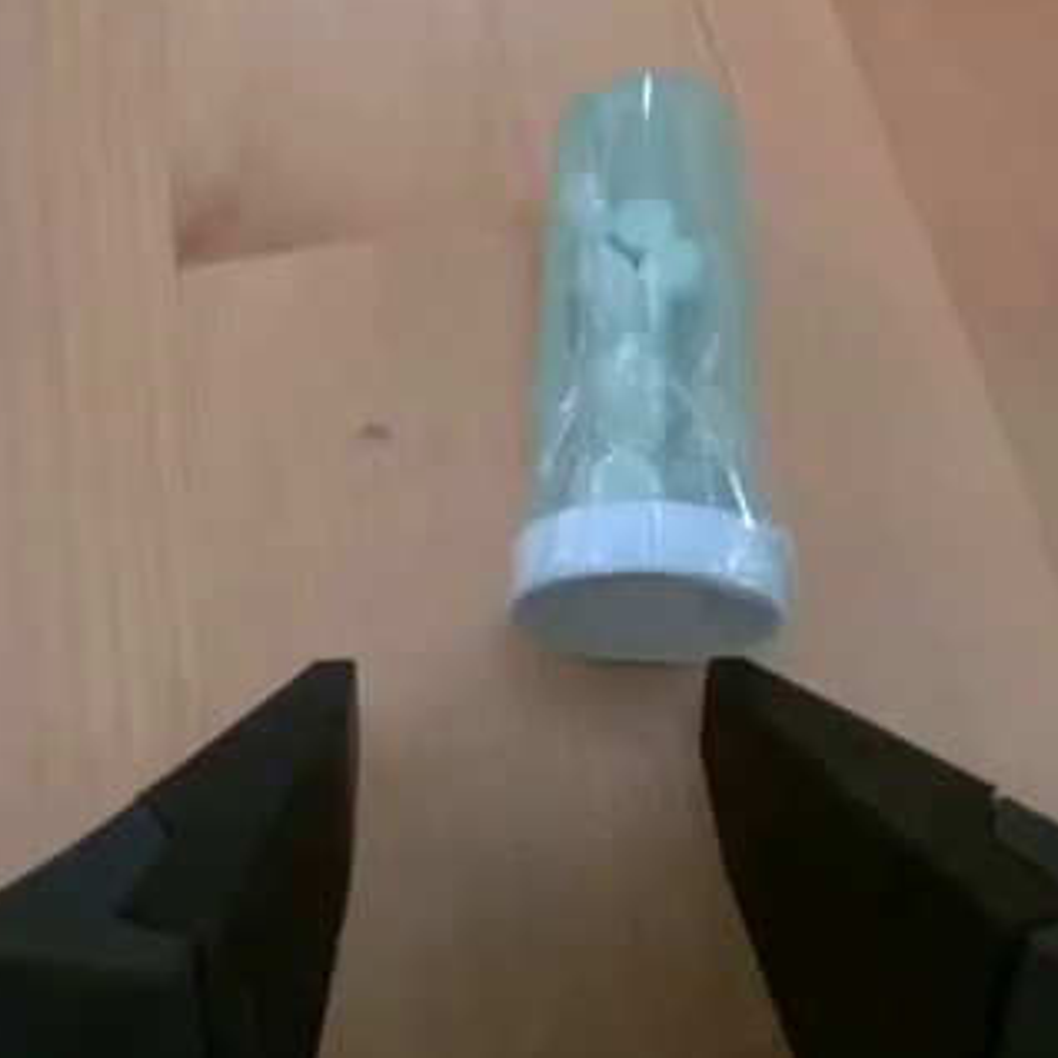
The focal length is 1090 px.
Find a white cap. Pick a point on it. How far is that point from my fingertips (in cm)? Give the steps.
Where the fingertips would meet: pixel (557, 716), depth ≈ 10.9 cm
White cap: pixel (653, 580), depth ≈ 9.5 cm
Forward = object depth − fingertip depth = 9.5 − 10.9 = -1.4 cm
Right of the fingertips ≈ 0.7 cm
Down from the fingertips ≈ -1.4 cm
Straight-line distance = √(forward² + right² + down²) = √((-1.4)² + 0.7² + (-1.4)²) = 2.1 cm
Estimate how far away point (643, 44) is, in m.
0.153
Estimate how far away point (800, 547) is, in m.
0.122
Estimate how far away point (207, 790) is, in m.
0.076
